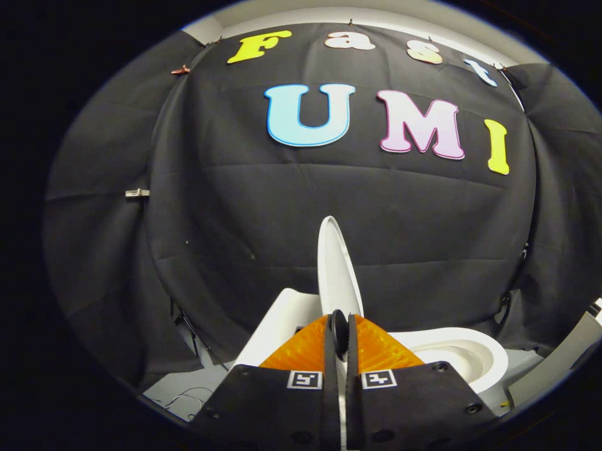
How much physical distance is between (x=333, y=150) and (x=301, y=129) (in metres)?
0.143

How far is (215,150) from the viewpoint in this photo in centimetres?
67.1

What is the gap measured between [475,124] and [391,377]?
3.374 feet

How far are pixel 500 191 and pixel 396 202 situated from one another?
1.807 feet

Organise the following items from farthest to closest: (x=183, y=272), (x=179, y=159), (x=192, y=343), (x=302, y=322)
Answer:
1. (x=192, y=343)
2. (x=183, y=272)
3. (x=179, y=159)
4. (x=302, y=322)

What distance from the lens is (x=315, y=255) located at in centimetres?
70.3

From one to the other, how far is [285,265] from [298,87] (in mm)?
760

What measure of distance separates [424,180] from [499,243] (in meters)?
0.542

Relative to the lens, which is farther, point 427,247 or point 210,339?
point 210,339

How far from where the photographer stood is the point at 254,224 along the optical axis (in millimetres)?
703

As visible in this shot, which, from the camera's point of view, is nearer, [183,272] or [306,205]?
[306,205]

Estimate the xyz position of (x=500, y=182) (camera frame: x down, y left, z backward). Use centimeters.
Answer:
(-24.2, -85.8, -56.9)

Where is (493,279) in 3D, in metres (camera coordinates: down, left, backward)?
(0.303, -0.929, -0.643)

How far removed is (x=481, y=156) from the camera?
567 millimetres

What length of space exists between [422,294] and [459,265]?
0.219m

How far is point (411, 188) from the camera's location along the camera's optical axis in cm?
63.9

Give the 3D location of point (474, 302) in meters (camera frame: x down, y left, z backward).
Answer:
(0.442, -0.836, -0.678)

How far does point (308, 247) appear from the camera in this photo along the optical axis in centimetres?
70.1

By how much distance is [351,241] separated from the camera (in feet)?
2.256

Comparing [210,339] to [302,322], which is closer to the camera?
[302,322]

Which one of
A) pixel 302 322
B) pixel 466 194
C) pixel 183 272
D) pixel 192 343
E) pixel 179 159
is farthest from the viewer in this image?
pixel 192 343

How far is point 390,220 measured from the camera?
66.4 centimetres

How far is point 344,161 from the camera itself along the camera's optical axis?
0.649 metres
